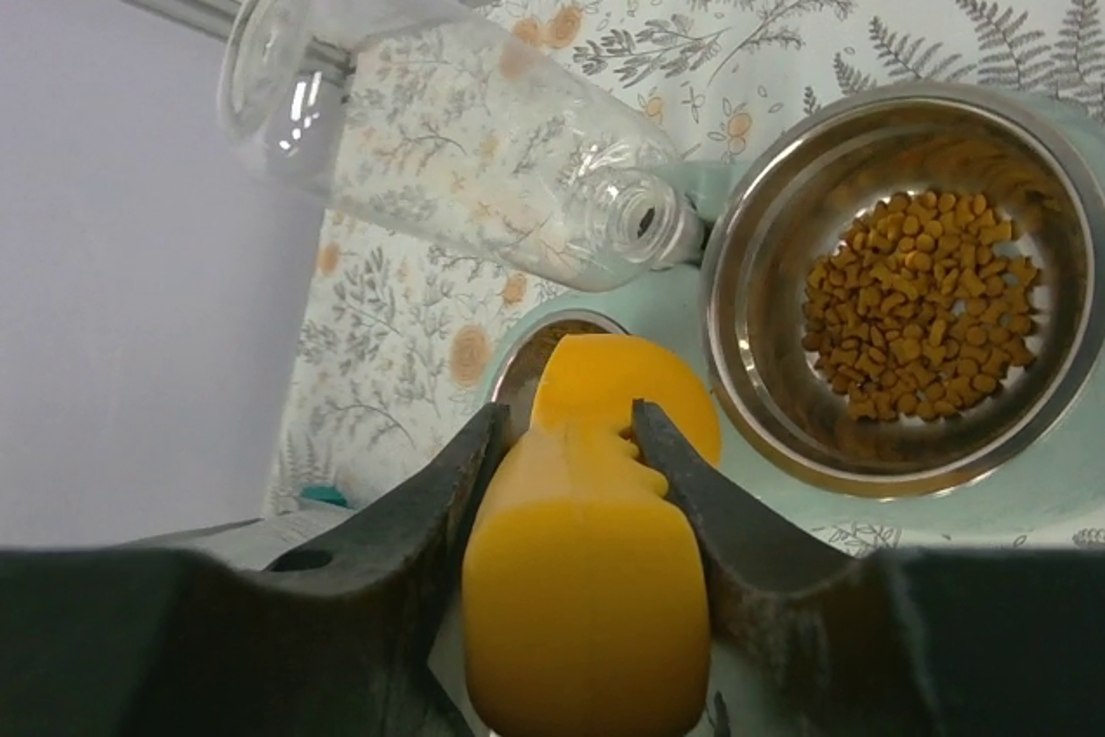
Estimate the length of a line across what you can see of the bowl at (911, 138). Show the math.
True span ~ 13.0 cm
Opposite edges: (908, 86), (908, 496)
Span in the image = 496 - 86 = 410 px
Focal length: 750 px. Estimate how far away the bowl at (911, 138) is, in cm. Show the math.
Depth = focal length * true span / span in the image = 750 * 13.0 / 410 = 23.8 cm
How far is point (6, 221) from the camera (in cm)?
57.4
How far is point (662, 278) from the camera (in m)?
0.30
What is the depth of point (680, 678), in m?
0.07
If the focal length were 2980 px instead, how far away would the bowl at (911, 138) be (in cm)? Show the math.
Depth = focal length * true span / span in the image = 2980 * 13.0 / 410 = 94.5 cm
